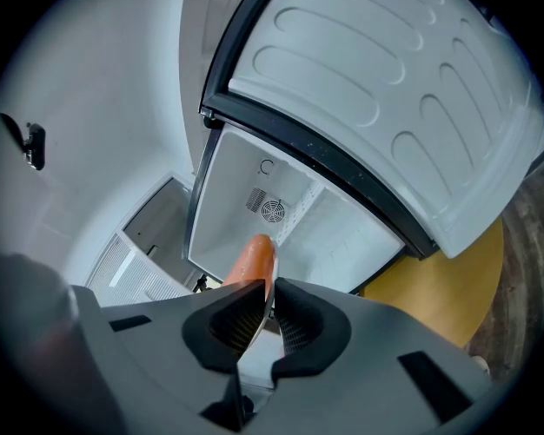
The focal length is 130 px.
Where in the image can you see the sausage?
(249, 260)

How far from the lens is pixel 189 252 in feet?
1.09

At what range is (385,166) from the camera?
11.6 centimetres

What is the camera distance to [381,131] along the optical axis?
0.325 ft

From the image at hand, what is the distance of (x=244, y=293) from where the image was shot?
7.9 centimetres

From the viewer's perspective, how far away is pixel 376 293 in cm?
24.4

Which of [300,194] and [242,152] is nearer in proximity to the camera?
[242,152]

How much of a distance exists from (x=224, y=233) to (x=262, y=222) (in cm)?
15.3

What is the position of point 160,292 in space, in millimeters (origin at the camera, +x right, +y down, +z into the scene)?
(-1048, 710, 914)

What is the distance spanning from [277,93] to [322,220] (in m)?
0.40

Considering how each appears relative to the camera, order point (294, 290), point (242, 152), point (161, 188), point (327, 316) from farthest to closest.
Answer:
point (161, 188) > point (242, 152) > point (294, 290) > point (327, 316)

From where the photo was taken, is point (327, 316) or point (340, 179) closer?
point (327, 316)

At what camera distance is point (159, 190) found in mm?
1301

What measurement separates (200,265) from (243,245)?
0.18 meters

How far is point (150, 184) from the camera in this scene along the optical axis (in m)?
1.25

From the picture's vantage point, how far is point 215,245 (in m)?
0.43

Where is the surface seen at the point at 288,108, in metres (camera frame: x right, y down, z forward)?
(0.017, -0.115, 0.114)

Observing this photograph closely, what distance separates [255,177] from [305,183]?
0.16m
